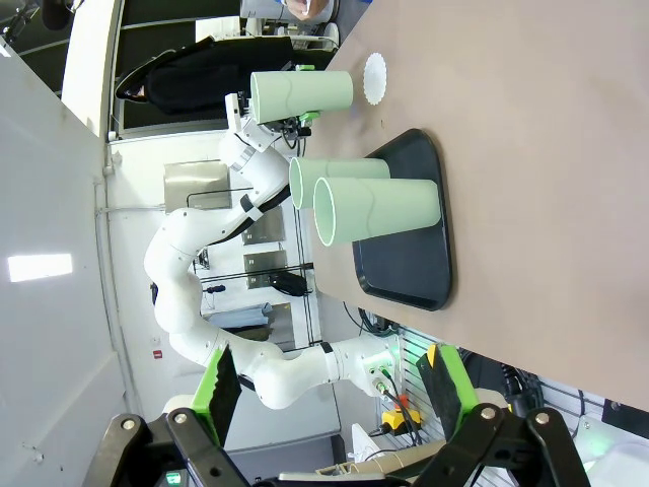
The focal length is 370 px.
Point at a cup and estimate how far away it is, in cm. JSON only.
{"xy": [355, 208], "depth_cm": 42.8}
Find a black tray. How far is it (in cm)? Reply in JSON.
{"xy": [402, 268], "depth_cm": 61.1}
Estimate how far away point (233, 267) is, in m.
4.224
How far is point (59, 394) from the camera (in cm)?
208.5
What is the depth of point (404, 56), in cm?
50.5
